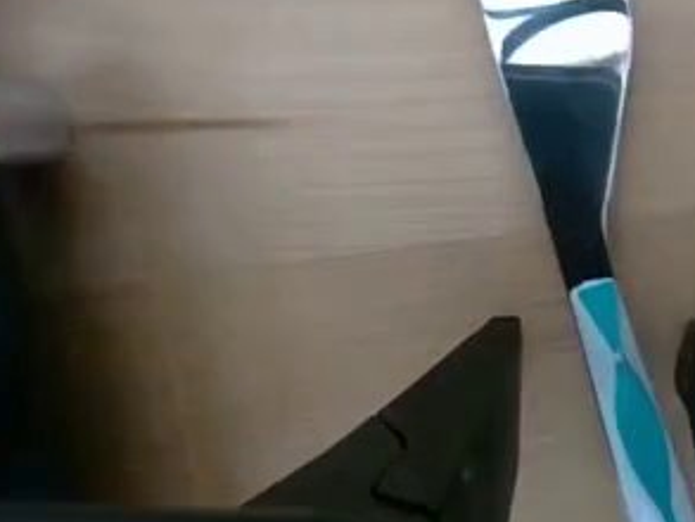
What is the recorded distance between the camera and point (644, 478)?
106mm

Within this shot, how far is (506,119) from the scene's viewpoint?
10.8 centimetres

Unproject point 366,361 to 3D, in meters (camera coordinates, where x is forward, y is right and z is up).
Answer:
(0.121, 0.003, -0.015)

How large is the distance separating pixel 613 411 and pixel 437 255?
34 mm

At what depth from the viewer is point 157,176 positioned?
123 mm

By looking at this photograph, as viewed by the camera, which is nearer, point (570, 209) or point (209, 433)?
point (570, 209)

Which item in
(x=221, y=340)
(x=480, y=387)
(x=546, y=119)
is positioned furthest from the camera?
(x=221, y=340)

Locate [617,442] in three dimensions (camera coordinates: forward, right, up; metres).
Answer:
(0.106, 0.039, -0.026)

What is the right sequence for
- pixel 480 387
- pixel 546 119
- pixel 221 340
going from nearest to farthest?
pixel 480 387, pixel 546 119, pixel 221 340

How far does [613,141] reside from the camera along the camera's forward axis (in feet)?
0.328

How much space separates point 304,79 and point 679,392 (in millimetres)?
71

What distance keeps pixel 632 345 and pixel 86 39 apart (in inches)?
3.60

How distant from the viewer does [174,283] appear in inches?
4.99

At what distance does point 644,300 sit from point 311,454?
0.190 ft

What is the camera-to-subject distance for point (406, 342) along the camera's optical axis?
0.390 ft

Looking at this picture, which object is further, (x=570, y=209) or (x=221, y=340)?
(x=221, y=340)

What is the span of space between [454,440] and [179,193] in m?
0.069

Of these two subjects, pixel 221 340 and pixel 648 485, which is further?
pixel 221 340

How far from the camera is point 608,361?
10.5 centimetres

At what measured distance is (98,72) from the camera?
12.2 centimetres

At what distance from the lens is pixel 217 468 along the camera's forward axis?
0.434ft

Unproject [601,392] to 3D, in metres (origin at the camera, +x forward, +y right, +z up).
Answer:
(0.106, 0.036, -0.019)
